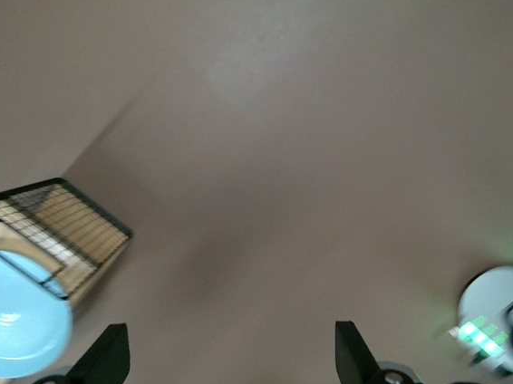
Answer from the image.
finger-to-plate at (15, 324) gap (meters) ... 0.442
